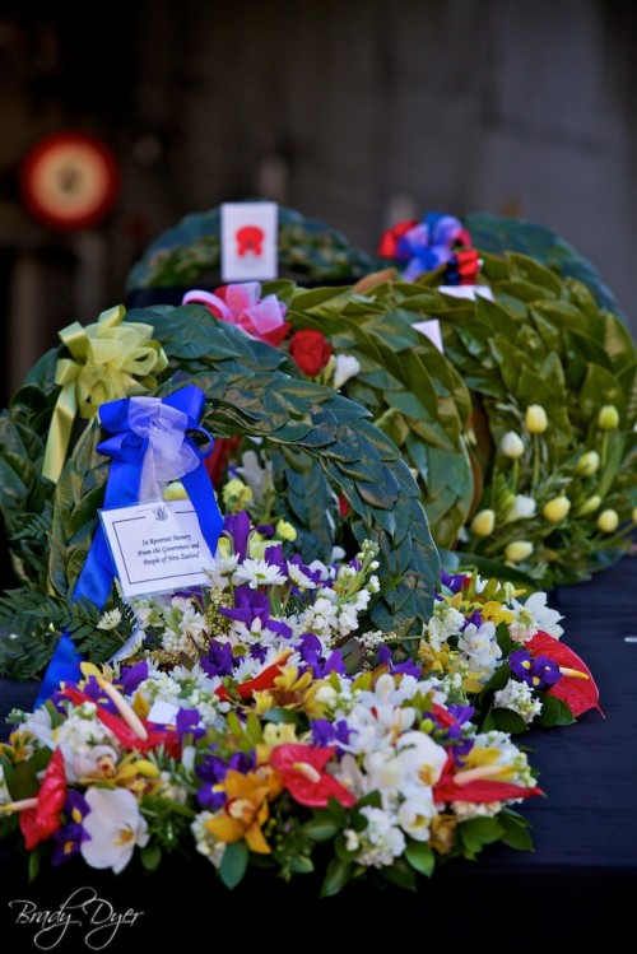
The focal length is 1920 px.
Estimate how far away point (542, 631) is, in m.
2.081
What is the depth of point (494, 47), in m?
4.914
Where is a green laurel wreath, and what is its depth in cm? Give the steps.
Pixel: (205, 252)
Edges: (131, 268), (363, 252)
Apparent size = sqrt((363 - 131)^2 + (268 - 252)^2) = 233 px
True size: about 40.7 cm
Depth = focal length * true size / apparent size = 1920 * 40.7 / 233 = 335.4 cm
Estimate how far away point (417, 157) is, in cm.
486.9
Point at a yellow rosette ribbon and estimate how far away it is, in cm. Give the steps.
Pixel: (100, 375)
Edges: (42, 475), (136, 322)
Apparent size = sqrt((136 - 42)^2 + (475 - 322)^2) = 180 px
True size: about 20.7 cm
Depth = focal length * true size / apparent size = 1920 * 20.7 / 180 = 220.8 cm
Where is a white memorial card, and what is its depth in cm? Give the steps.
Pixel: (157, 547)
Edges: (100, 517), (208, 567)
Apparent size = sqrt((208 - 100)^2 + (567 - 517)^2) = 119 px
True size: about 12.2 cm
Depth = focal length * true size / apparent size = 1920 * 12.2 / 119 = 196.8 cm
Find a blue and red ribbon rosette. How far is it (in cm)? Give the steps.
Pixel: (431, 249)
Edges: (381, 238), (478, 259)
Apparent size = sqrt((478 - 381)^2 + (259 - 238)^2) = 99 px
True size: about 16.5 cm
Depth = focal length * true size / apparent size = 1920 * 16.5 / 99 = 320.0 cm
